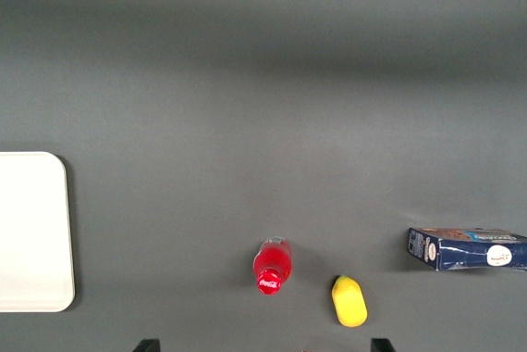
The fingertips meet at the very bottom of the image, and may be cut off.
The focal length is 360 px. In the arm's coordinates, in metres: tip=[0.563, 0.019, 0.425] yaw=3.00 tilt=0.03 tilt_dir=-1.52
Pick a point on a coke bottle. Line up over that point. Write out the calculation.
Coke bottle: at (273, 263)
Going straight down, the gripper lands at: (281, 230)
Gap right in the picture ≈ -0.009 m
Gap up in the picture ≈ -0.024 m
Picture right, in the arm's axes = (cos(yaw), sin(yaw)) = (cos(3.00), sin(3.00)) = (-0.990, 0.141)
Picture up, in the arm's axes = (-sin(yaw), cos(yaw)) = (-0.141, -0.990)
Move = gap right * picture right + gap up * picture up = -0.009 * (-0.990, 0.141) + (-0.024) * (-0.141, -0.990) = (0.012, 0.022) m
Target = tip + move = (0.563, 0.019) + (0.012, 0.022) = (0.575, 0.041) m
Length of the move = sqrt(0.012^2 + 0.022^2) = 0.025 m
Lined up already (within 0.02 m)? 0.025 >= 0.02, so no
